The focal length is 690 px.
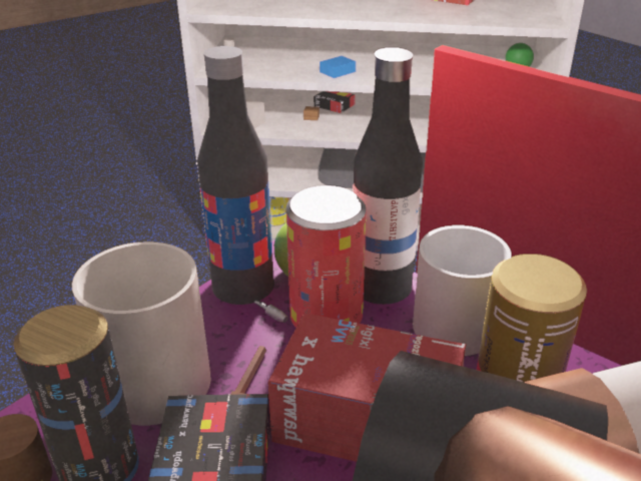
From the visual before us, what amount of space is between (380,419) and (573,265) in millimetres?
638

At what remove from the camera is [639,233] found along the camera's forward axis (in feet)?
2.65

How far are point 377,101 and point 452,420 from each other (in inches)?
12.19

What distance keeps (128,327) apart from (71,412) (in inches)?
2.82

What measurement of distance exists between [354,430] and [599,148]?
500 mm

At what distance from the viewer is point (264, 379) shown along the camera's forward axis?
22.47 inches

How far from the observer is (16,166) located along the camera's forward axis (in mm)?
2173

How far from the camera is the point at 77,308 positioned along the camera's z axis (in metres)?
0.44

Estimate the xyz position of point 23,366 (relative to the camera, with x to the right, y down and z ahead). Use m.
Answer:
(-0.173, 0.073, 0.411)

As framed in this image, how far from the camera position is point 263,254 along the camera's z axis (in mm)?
634

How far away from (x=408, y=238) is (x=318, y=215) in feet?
0.34

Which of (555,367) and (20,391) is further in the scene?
(20,391)

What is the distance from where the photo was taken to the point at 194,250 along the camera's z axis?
1790mm

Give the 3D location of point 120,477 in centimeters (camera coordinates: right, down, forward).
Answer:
(-13.5, 16.0, 47.4)

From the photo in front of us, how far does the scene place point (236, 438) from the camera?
0.48 m

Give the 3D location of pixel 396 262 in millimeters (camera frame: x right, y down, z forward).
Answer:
(69, 20, 624)

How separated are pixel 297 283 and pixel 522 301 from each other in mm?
199

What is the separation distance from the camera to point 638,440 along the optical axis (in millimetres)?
335

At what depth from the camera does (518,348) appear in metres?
0.48
